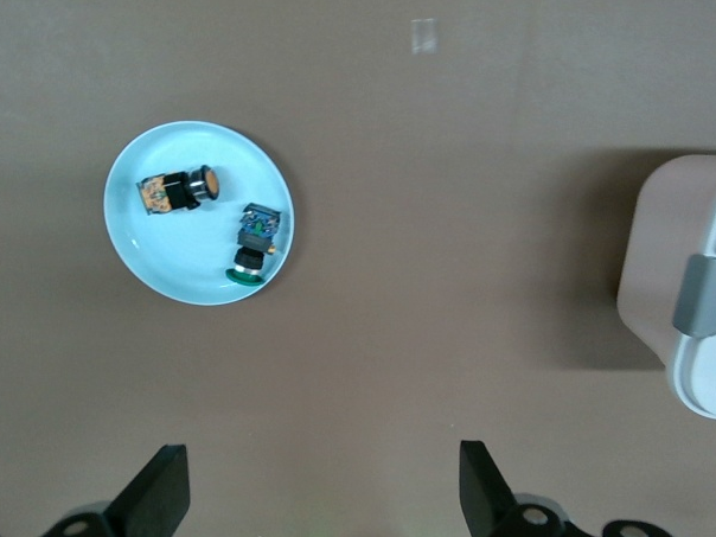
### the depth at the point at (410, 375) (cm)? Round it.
54

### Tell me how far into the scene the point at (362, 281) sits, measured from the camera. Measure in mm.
499

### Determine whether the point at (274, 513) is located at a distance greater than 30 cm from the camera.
yes

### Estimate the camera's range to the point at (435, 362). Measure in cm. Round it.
53

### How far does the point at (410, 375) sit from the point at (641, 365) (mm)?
277

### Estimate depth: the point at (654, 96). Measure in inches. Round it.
18

